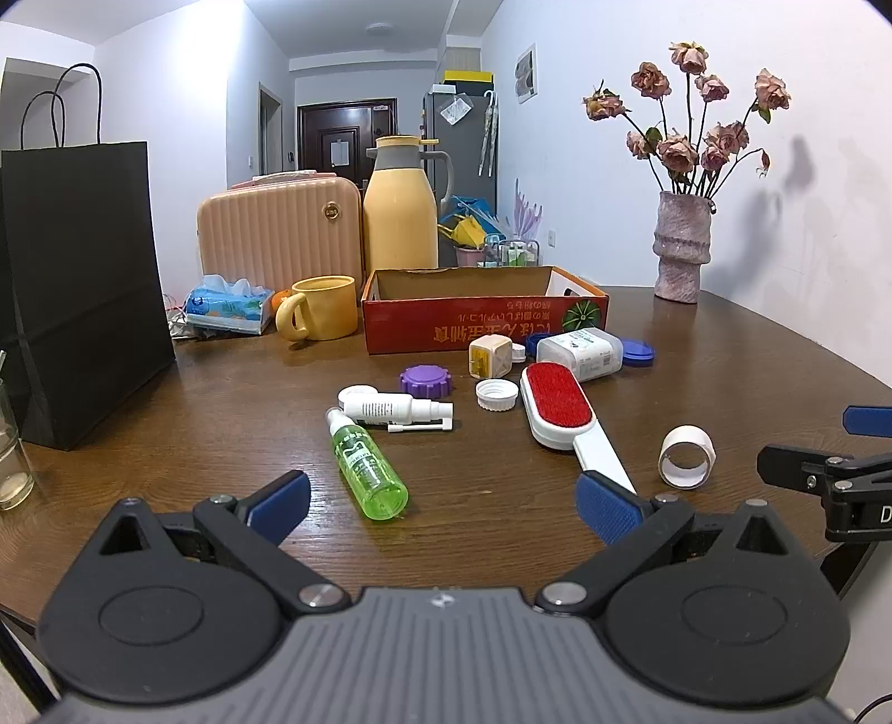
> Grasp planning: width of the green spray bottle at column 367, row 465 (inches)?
1.3 inches.
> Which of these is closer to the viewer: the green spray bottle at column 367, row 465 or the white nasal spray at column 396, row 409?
The green spray bottle.
